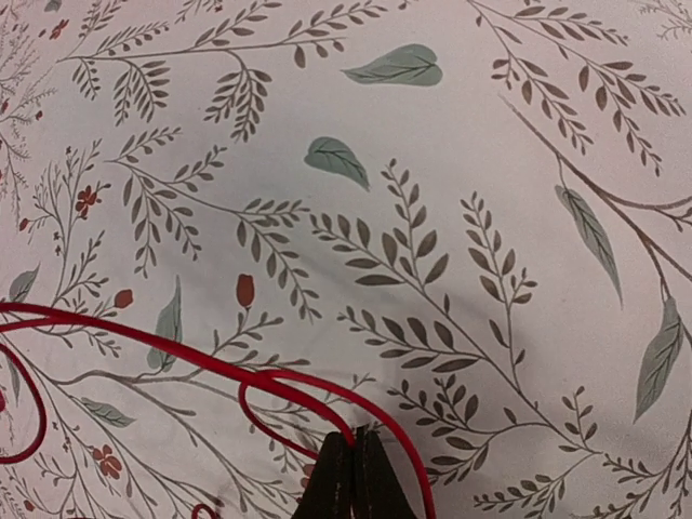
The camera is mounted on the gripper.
1. Tell me whether pixel [38, 237] is closer to the camera than pixel [626, 231]. True or false?
false
2. Tell me whether pixel [380, 274] is closer to the camera than pixel [45, 196]. True or false?
true
3. For this image, determine the depth of pixel [295, 16]. Answer in inches.
4.7 inches
4. What's the depth to pixel [296, 130]? Answer in inches.
4.4 inches
5. quick q: pixel [629, 142] under 1.5 inches from the cam? True or false?
false
